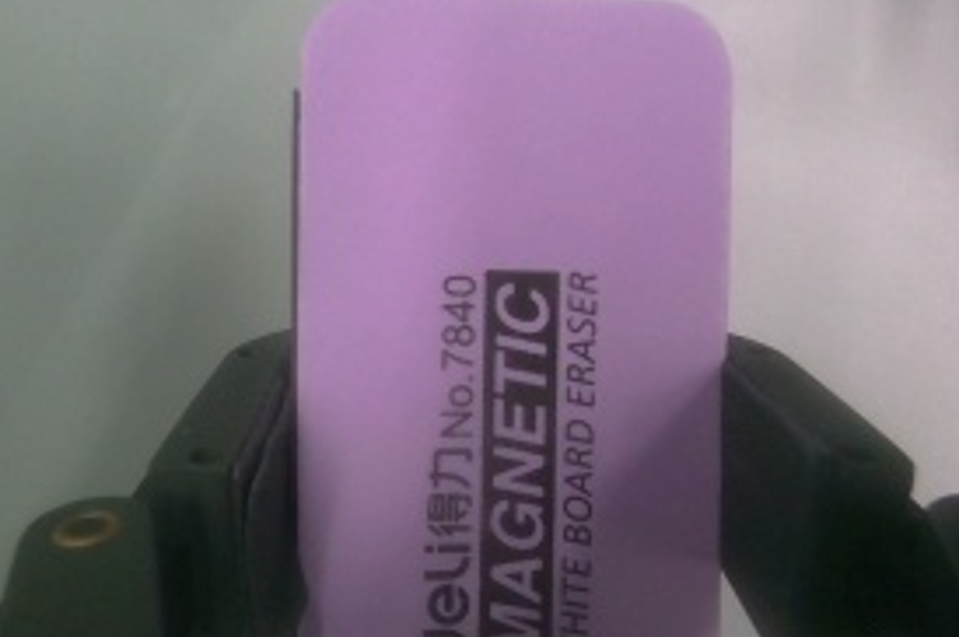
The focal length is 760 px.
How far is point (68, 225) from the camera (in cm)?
19.3
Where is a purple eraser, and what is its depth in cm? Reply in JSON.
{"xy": [512, 281], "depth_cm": 7.9}
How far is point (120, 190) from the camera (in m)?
0.20
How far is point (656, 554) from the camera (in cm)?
8.1
